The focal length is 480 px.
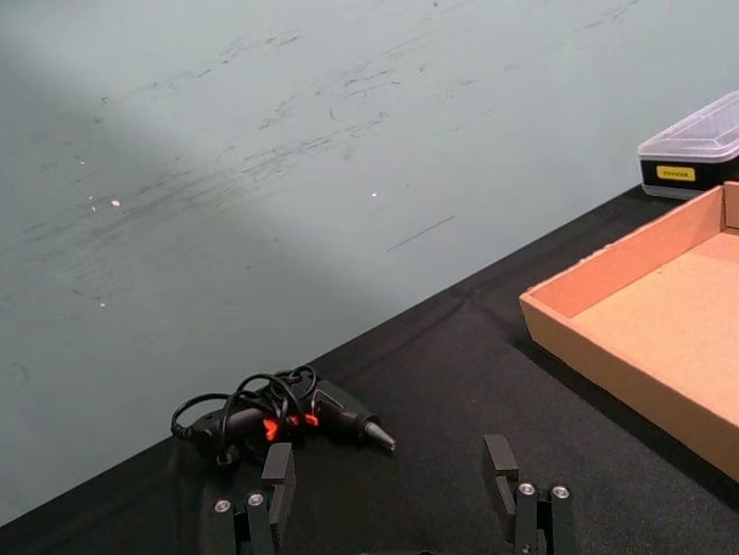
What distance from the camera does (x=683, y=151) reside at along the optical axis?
42.8cm

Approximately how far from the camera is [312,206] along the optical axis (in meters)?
0.672

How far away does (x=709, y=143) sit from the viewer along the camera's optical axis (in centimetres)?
41.8

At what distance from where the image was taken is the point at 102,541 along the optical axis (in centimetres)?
33.0

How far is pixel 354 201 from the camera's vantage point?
688mm

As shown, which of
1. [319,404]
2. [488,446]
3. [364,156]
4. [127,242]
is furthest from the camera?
[364,156]

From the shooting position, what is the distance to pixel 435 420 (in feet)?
1.045

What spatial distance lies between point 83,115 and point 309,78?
0.276m

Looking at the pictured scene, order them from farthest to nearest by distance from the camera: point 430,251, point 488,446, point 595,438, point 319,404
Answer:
point 430,251
point 319,404
point 595,438
point 488,446

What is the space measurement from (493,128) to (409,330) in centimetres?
43.2

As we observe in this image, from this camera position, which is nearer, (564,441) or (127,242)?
(564,441)

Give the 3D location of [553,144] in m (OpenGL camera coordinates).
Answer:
(0.294, 0.213, -0.760)

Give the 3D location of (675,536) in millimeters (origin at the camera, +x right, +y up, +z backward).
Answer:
(131, -111, -207)

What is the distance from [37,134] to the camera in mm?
549

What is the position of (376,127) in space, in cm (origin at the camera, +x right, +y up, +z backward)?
(1.0, 21.0, -66.6)

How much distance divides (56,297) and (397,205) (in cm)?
47.1

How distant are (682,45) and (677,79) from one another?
0.173 ft

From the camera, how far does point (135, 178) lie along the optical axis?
1.947 ft

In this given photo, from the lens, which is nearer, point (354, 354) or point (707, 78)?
point (354, 354)

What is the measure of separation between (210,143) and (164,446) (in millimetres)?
377

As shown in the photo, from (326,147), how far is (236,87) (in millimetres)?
138

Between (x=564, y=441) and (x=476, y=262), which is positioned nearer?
(x=564, y=441)

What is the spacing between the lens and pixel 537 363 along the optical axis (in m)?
0.331
